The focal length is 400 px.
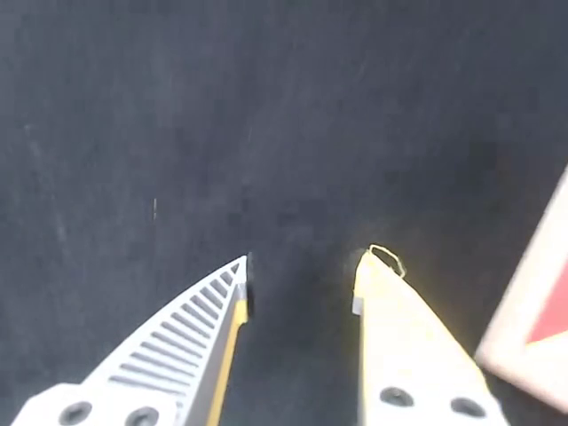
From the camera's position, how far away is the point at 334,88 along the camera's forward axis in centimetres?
14.8

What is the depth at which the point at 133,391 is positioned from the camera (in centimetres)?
7.3

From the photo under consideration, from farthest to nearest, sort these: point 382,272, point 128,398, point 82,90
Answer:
1. point 82,90
2. point 382,272
3. point 128,398

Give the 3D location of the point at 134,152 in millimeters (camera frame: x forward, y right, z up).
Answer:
(140, -49, 19)

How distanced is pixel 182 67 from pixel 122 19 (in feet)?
0.08

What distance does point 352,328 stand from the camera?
15.0 centimetres

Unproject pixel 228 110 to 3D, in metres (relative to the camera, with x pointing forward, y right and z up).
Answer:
(0.144, -0.016, 0.035)

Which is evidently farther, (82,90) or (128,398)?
(82,90)

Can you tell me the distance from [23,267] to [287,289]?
0.300 ft

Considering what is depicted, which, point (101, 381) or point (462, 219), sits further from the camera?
point (462, 219)

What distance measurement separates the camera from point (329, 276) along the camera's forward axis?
14.9 cm

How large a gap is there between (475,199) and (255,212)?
0.08 m

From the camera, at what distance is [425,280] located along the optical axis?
15.3 cm

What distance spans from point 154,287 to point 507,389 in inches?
5.55

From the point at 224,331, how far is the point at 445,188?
101 mm

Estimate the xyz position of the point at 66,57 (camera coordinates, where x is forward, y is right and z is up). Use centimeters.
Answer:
(13.7, -7.1, 5.1)

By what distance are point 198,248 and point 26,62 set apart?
0.280 feet

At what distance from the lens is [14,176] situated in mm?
137

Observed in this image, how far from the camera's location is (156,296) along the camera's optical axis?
0.14 meters

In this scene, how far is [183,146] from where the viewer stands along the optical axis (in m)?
0.14

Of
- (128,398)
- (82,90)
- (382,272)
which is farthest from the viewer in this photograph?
(82,90)

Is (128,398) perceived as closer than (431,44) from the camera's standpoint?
Yes

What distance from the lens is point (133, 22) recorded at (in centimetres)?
13.9
